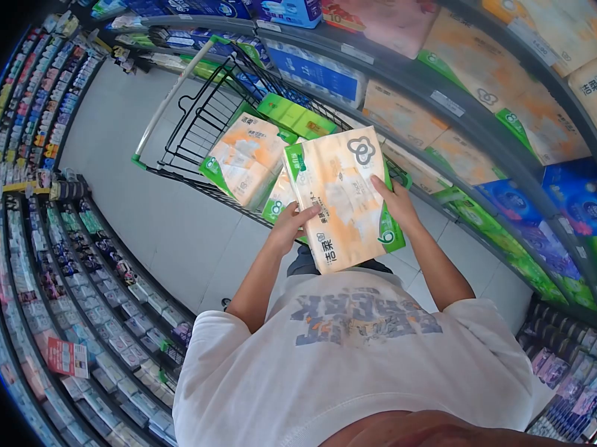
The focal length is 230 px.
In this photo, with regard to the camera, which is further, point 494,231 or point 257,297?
point 494,231

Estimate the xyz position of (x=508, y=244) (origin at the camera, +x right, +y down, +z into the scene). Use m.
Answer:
(1.211, 0.122, 0.914)

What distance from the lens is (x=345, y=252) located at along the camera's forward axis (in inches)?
18.03

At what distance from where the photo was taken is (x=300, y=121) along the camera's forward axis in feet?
2.40

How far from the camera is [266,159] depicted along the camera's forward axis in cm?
68.3

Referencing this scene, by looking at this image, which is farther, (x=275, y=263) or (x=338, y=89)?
(x=338, y=89)

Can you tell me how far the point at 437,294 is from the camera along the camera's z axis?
0.38 metres

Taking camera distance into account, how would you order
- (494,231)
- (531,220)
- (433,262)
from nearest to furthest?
1. (433,262)
2. (531,220)
3. (494,231)

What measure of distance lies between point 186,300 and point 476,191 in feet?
6.96

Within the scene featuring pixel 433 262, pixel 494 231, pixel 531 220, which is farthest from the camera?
pixel 494 231

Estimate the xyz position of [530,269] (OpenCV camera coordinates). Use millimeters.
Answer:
(1540, 313, 913)

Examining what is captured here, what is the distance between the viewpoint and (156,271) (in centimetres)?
171.5

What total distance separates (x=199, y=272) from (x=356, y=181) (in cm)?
155.2

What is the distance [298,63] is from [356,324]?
0.87m

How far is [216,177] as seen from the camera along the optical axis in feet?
2.42

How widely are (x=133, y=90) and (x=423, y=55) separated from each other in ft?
7.52

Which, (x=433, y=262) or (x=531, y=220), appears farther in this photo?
(x=531, y=220)

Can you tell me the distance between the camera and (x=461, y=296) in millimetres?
338

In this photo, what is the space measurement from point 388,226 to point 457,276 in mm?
180

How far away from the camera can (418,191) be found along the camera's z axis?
1.24 metres

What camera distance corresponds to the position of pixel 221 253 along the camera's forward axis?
1.60m

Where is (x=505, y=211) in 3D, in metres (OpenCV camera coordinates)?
(0.907, -0.060, 0.707)

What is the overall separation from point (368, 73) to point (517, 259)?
1433 millimetres
